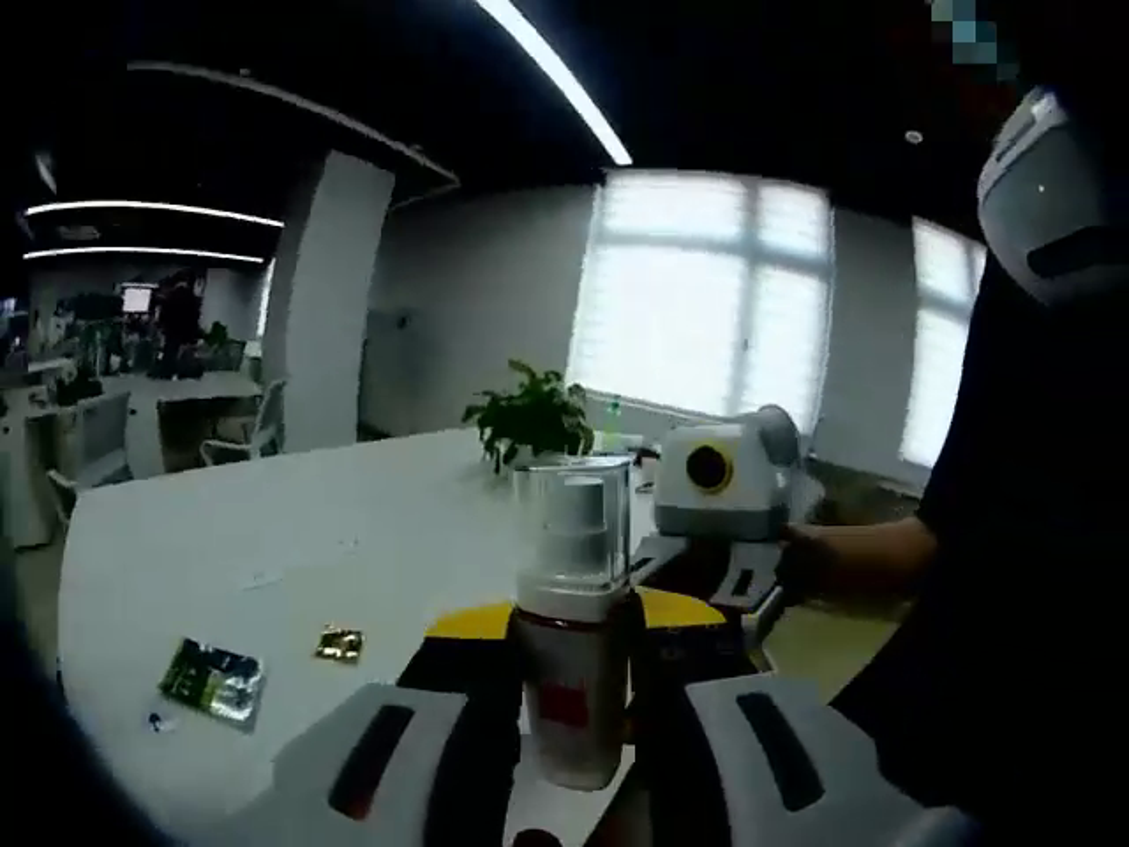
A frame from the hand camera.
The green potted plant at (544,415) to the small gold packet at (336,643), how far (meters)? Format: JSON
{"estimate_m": 0.809}

